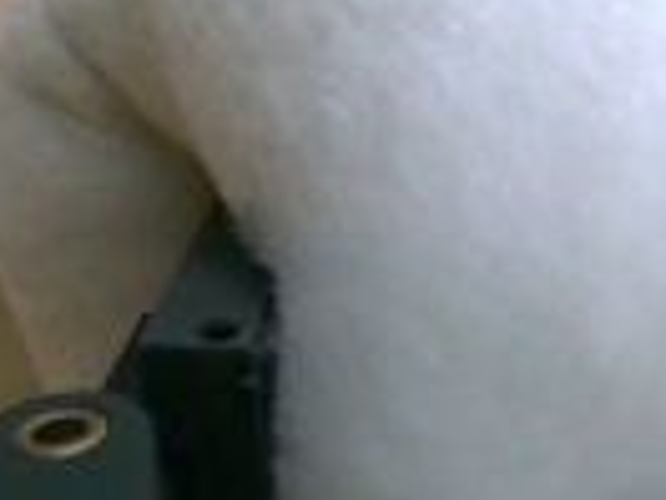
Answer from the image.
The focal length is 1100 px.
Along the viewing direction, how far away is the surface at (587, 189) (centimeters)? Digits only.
7.7

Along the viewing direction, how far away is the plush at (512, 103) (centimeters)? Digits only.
7.7

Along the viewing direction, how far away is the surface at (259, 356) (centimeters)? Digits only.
7.8

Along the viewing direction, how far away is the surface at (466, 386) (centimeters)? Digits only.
7.8

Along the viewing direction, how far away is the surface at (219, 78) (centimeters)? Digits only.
8.5

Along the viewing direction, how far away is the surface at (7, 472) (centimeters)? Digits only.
7.1

